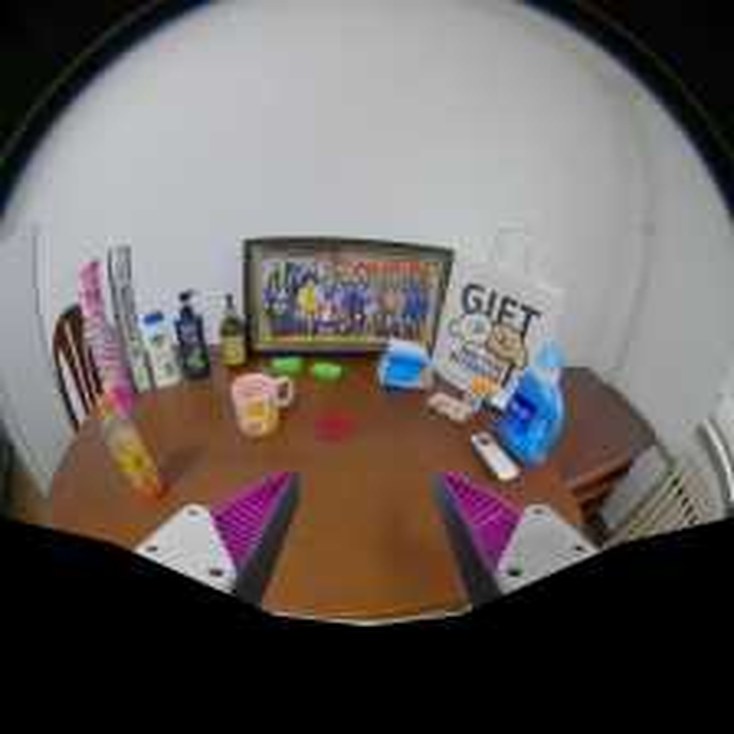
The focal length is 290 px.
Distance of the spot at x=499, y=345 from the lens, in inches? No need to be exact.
26 inches
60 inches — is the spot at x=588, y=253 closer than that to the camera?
Yes
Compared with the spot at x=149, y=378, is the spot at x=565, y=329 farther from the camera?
Yes
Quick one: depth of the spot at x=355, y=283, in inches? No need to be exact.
32 inches
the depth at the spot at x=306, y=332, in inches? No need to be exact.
33 inches
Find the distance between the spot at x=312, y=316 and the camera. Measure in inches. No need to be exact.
32 inches
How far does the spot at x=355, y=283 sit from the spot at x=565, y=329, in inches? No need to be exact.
39 inches
